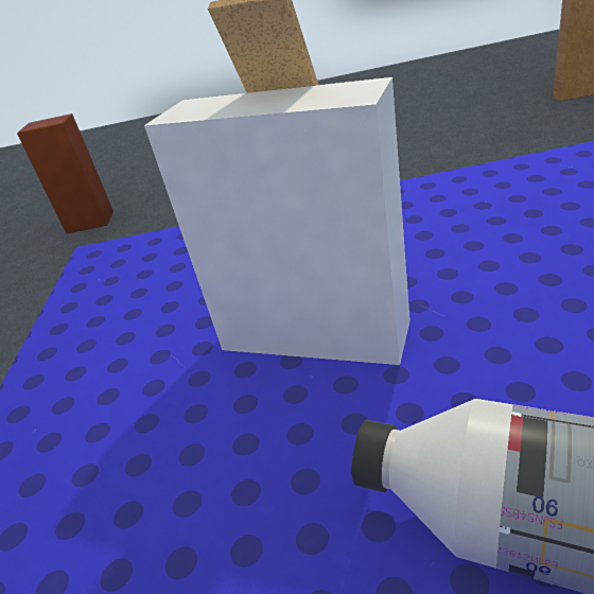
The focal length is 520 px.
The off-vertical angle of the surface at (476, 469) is 60 deg.
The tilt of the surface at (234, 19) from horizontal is 65 deg.
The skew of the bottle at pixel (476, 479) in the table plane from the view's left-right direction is 23 deg.
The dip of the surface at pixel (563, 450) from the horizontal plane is 7 deg.
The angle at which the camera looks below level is 34 deg.
